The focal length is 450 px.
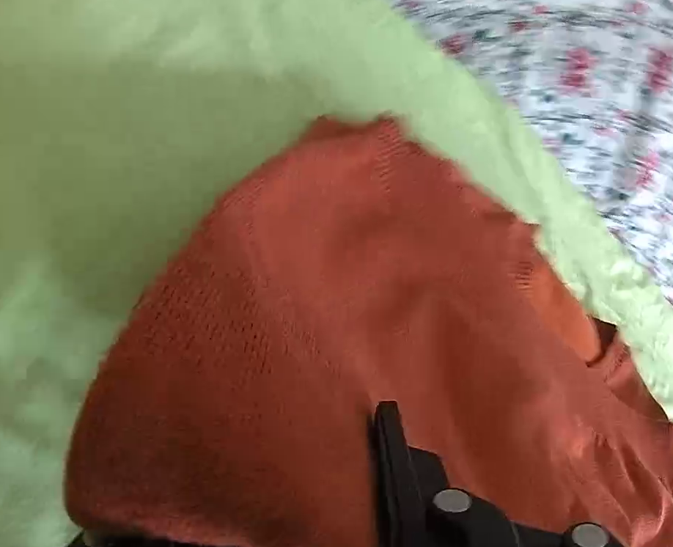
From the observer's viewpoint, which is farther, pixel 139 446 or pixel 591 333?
pixel 591 333

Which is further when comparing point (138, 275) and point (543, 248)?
point (543, 248)

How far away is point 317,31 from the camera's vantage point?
1.078 feet

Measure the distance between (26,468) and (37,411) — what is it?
0.017 meters

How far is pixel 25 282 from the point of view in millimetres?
119

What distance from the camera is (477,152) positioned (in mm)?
382

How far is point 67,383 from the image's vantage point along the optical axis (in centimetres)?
11.2

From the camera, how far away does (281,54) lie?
0.289 m

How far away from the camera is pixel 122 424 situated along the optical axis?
0.265ft

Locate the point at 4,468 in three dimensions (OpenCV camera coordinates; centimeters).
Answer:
(-8.8, 4.9, 8.7)

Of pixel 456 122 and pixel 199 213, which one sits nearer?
pixel 199 213

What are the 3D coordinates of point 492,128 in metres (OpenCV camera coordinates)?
(0.154, -0.146, 0.417)

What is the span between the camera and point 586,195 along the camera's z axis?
0.489m

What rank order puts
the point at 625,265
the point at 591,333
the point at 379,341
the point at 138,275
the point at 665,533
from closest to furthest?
the point at 138,275
the point at 379,341
the point at 665,533
the point at 591,333
the point at 625,265

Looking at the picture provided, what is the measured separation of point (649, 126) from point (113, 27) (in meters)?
0.537

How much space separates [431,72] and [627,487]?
15.56 inches

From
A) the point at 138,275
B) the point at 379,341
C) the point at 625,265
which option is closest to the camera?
the point at 138,275

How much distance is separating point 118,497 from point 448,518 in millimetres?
62

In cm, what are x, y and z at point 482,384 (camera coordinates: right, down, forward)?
(7.0, 5.3, 20.5)

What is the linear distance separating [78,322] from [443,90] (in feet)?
1.234

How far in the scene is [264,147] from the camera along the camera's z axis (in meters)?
0.232

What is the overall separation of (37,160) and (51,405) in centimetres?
9.6

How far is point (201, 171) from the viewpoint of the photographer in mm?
196
